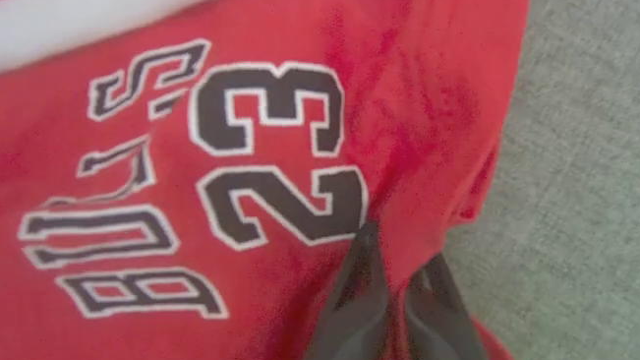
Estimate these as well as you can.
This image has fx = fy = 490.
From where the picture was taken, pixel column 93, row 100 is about 99 mm away.
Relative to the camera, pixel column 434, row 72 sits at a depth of 88 mm.
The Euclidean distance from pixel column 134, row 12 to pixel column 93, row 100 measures 19 mm.
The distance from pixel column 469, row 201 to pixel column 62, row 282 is 76 mm.
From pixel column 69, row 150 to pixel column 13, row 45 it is 22 mm.
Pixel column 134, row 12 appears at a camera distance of 97 mm.
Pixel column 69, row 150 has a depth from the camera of 99 mm.
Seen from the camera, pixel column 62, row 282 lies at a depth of 91 mm.
